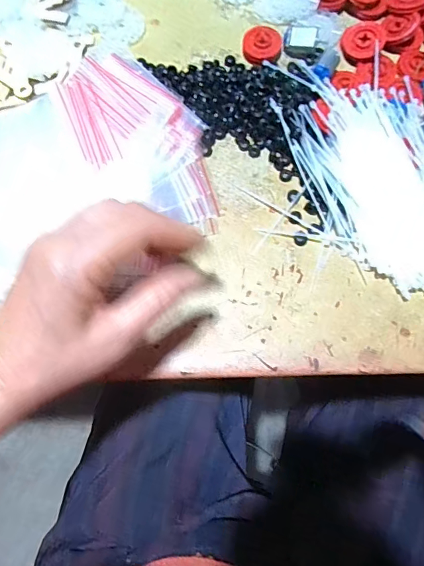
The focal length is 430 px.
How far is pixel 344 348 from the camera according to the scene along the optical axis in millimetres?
298

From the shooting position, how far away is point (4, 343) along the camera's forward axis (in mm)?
207

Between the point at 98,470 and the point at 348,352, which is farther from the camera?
the point at 98,470

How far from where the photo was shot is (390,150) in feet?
1.072

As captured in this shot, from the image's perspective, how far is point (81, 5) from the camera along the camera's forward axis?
368 millimetres

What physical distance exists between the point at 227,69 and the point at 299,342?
23.3 centimetres

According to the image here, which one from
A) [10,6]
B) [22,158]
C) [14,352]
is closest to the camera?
[14,352]

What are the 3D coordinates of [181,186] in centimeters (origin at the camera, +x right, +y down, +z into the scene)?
(-2.4, -7.5, 33.2)

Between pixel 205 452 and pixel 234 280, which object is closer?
pixel 234 280

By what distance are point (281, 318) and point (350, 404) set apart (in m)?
0.270

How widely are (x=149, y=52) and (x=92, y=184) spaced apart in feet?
0.454

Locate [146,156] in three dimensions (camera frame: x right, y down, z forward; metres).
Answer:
(-0.051, -0.098, 0.331)

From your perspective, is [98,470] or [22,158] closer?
[22,158]

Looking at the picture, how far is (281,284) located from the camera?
12.35 inches

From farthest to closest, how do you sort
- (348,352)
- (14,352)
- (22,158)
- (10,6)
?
(10,6) > (22,158) > (348,352) > (14,352)

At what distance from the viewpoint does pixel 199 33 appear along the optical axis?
377 millimetres

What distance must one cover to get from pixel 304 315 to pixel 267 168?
121 mm

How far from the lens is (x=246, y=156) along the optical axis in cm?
34.3

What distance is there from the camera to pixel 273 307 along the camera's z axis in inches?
12.15

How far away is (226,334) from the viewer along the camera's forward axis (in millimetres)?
304

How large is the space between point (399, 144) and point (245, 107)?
0.122m

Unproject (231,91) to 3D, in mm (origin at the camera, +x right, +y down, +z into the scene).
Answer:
(16, -154, 342)

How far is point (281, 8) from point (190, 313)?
0.910 ft
